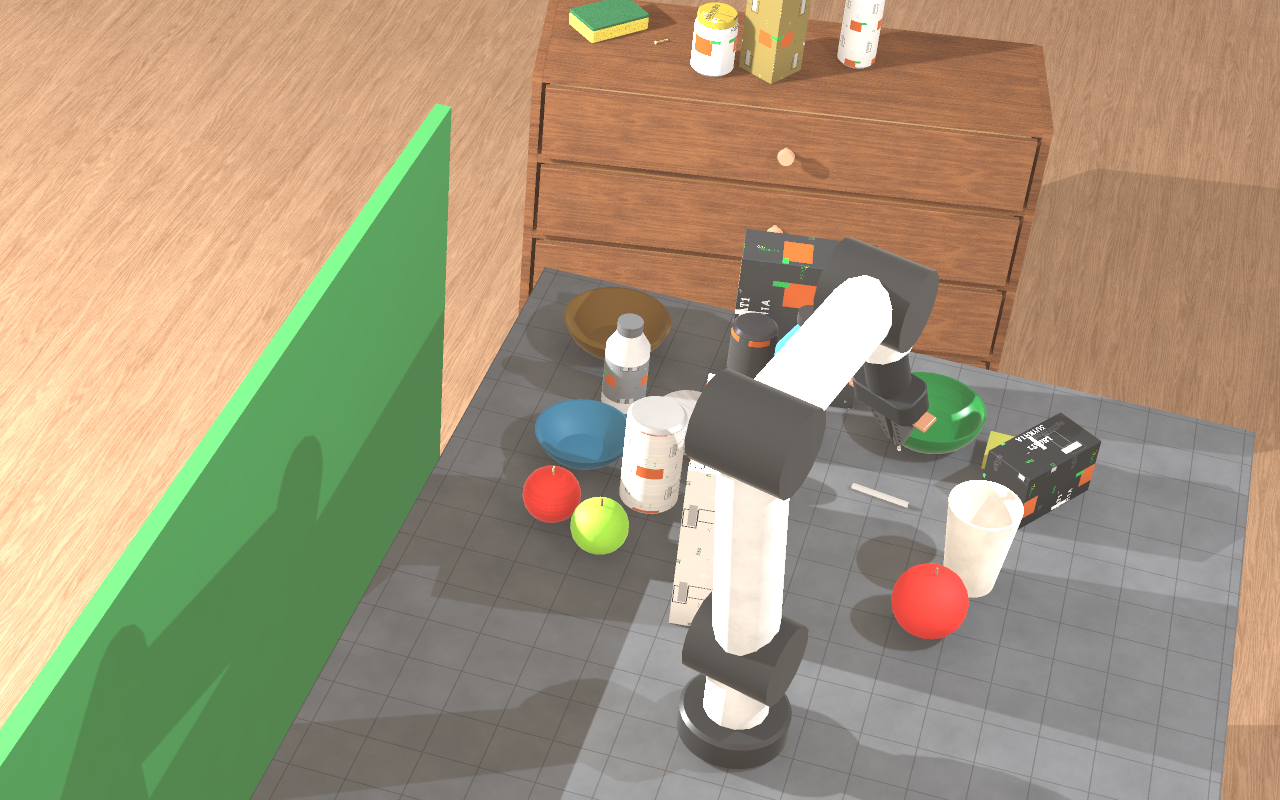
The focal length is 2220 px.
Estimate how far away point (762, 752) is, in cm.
217.0
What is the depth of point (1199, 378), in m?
4.292
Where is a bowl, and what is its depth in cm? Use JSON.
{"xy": [582, 433], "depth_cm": 255.5}
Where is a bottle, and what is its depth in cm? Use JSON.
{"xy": [626, 364], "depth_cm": 254.9}
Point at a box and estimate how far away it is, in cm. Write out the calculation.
Location: (1045, 465)
Endpoints: (1025, 431), (1065, 502)
Apparent size = √((1065 − 1025)² + (502 − 431)²) = 81 px
Physical size ≈ 9.6 cm
Distance = focal length × physical size / apparent size = 2220 × 9.6 / 81 = 263.1 cm
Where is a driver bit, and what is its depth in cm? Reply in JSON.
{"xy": [880, 495], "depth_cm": 251.0}
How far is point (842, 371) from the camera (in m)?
2.003
